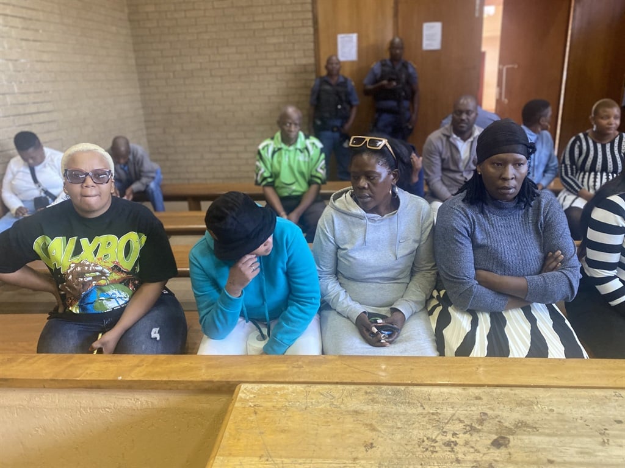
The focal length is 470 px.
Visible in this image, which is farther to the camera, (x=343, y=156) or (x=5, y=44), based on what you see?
(x=343, y=156)

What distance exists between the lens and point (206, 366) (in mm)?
1297

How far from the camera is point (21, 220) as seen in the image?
190cm

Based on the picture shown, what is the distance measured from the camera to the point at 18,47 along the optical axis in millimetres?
4305

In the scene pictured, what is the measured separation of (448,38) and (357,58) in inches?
46.3

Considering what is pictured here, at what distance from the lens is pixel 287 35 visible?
6.12 metres

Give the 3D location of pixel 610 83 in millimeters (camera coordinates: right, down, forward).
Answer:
(3723, -1879, 5844)

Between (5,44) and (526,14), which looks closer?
(5,44)

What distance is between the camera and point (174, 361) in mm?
1341

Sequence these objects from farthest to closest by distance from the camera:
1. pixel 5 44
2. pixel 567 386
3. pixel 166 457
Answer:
pixel 5 44, pixel 166 457, pixel 567 386

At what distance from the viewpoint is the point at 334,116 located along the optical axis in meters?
5.89

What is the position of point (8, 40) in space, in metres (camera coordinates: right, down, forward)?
(-2.72, -1.73, 4.18)

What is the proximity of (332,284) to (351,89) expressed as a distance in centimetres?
436

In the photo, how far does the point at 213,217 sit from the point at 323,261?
63 cm

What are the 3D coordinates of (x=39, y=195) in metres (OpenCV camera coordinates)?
(-2.32, -0.33, 3.98)

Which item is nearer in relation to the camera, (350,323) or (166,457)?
(166,457)

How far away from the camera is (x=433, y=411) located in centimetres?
107

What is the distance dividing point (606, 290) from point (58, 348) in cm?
221

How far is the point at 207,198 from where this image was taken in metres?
4.95

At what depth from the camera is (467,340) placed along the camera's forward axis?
1740mm

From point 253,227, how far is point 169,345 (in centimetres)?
75

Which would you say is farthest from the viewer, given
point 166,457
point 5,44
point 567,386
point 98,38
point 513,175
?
point 98,38

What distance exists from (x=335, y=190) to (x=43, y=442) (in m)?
3.15
